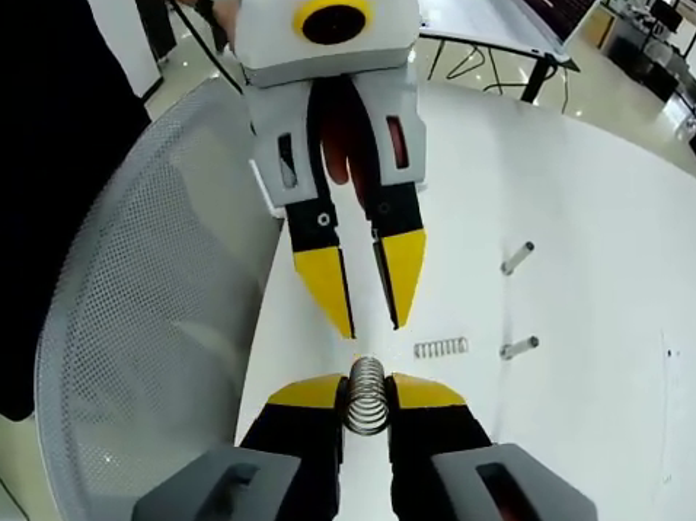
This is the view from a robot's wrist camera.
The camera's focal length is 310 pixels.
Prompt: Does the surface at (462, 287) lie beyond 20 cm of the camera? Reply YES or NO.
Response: YES

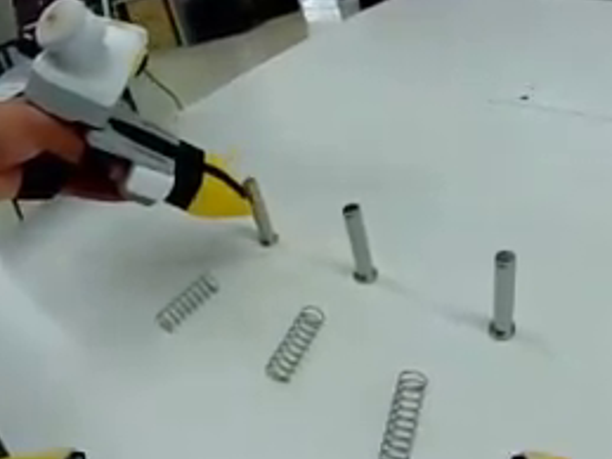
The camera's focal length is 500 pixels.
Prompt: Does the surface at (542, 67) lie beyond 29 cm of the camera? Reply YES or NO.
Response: YES

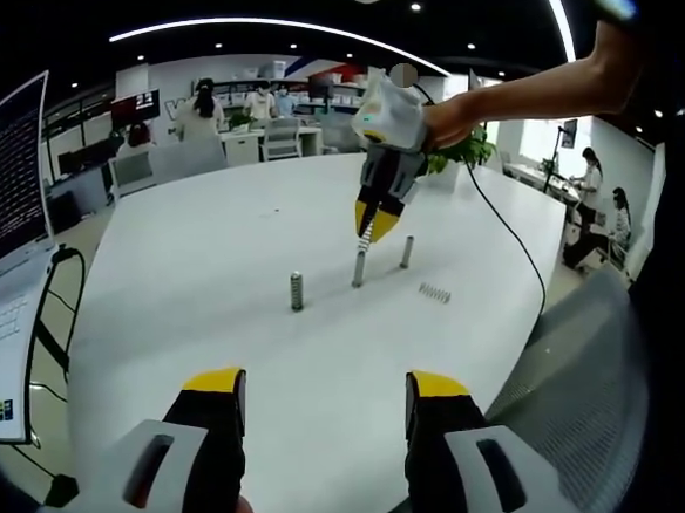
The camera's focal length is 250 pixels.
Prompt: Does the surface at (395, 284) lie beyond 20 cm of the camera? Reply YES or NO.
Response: YES

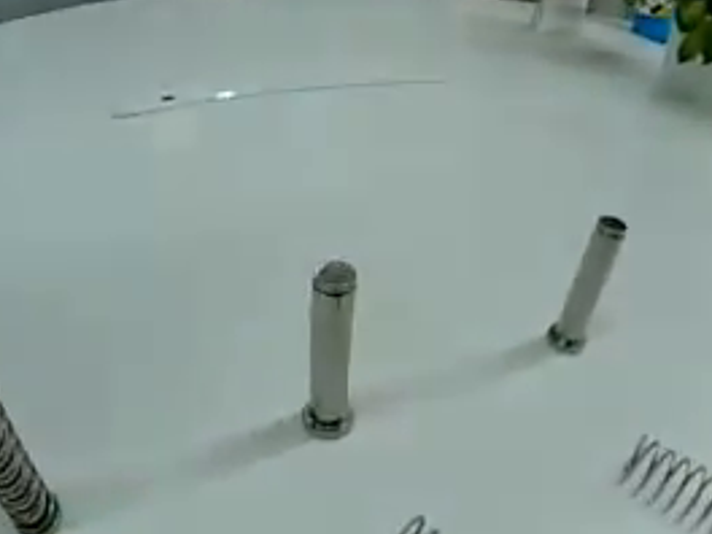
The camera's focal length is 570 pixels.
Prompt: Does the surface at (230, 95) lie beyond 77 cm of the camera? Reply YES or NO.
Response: NO

